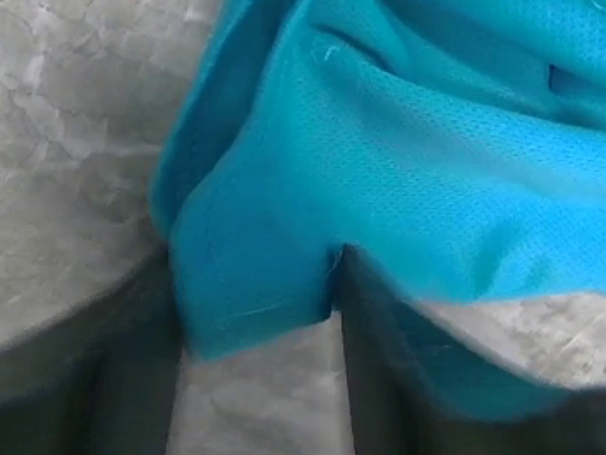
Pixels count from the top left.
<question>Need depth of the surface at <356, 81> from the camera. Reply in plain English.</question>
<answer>The camera is 13.6 centimeters from the surface at <356, 81>.</answer>
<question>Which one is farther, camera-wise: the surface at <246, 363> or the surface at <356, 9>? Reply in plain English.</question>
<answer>I think the surface at <246, 363>.</answer>
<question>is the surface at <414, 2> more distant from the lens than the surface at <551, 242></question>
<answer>No.</answer>
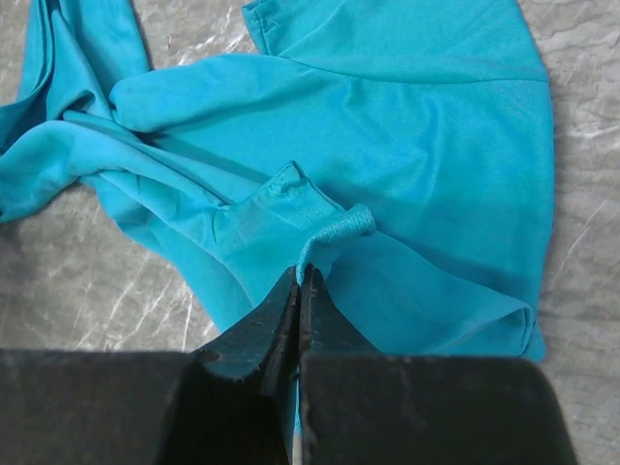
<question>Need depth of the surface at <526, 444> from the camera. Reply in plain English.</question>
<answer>The camera is 3.0 centimeters from the surface at <526, 444>.</answer>
